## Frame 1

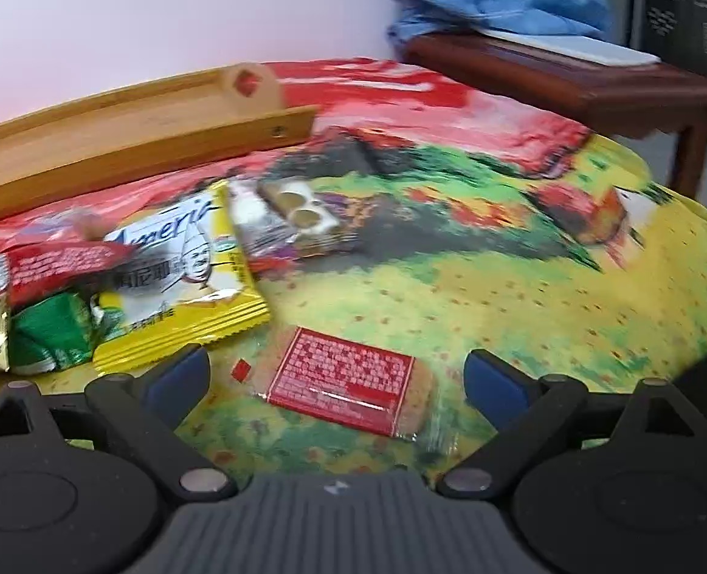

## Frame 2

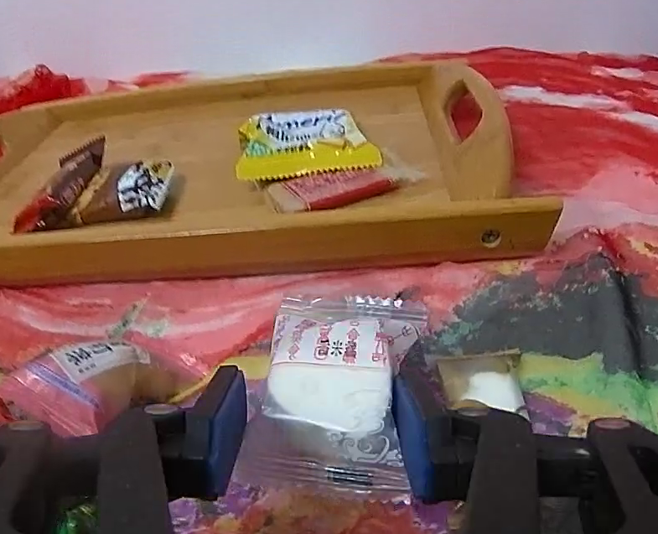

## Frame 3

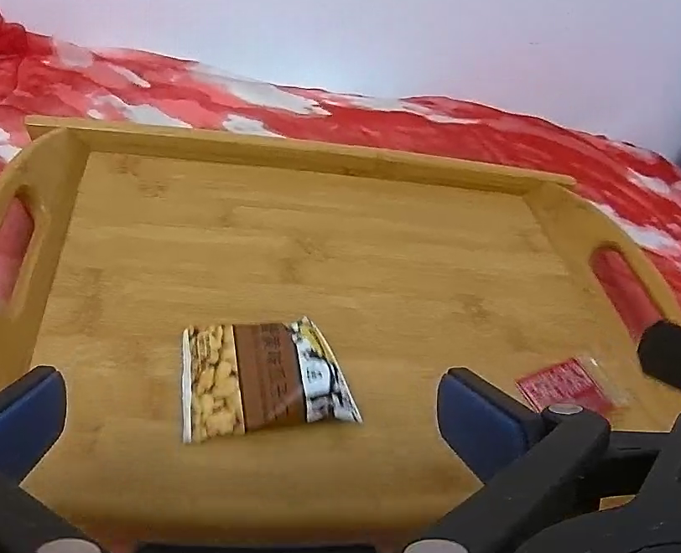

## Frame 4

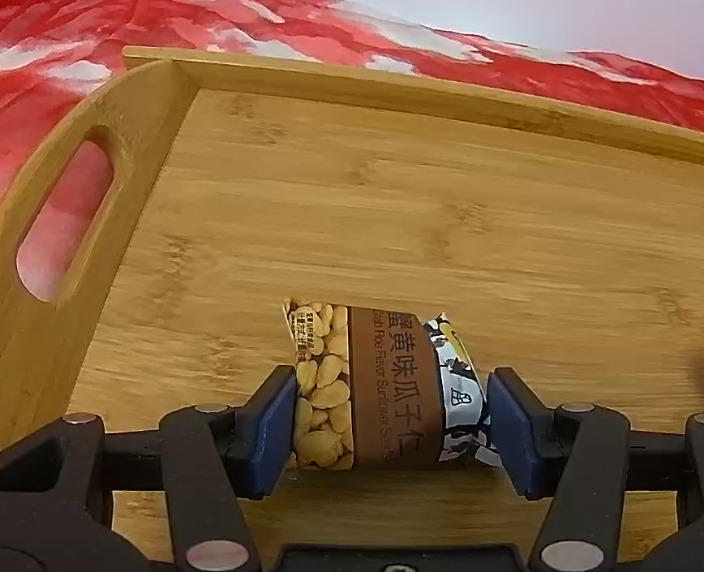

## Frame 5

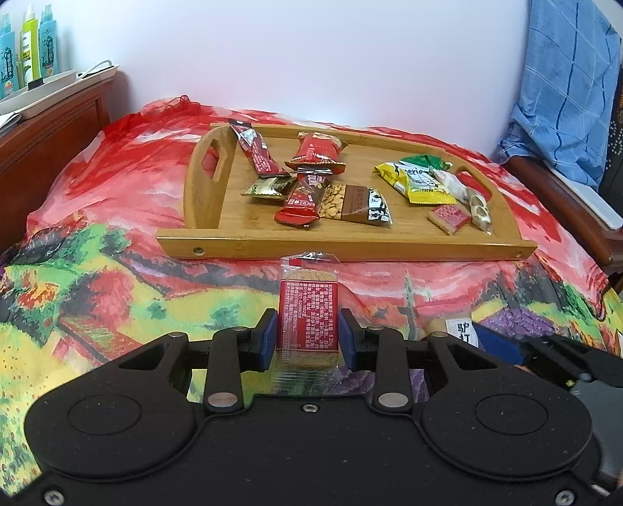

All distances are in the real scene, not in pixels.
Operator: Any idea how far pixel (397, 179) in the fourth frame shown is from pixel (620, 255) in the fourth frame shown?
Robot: That's roughly 10.2 cm.
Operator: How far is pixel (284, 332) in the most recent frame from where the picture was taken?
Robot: 14.4 cm.
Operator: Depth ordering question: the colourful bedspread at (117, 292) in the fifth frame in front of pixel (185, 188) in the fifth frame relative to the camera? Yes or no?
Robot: yes
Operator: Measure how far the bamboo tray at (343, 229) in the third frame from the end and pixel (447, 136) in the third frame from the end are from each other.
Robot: Around 21.6 cm, point to point.
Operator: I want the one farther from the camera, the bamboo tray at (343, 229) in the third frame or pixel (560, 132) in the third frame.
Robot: Pixel (560, 132) in the third frame is the farther one.
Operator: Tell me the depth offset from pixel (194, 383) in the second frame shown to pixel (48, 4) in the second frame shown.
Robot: 43.9 cm behind.
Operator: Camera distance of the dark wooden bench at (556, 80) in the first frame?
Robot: Approximately 43.5 cm.
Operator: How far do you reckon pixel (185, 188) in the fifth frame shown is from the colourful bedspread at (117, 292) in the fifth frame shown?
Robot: 10.2 cm or so.
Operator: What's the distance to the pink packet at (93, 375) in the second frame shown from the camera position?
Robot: It's about 19.3 cm away.
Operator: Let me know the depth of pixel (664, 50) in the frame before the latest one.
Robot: It's about 46.4 cm away.
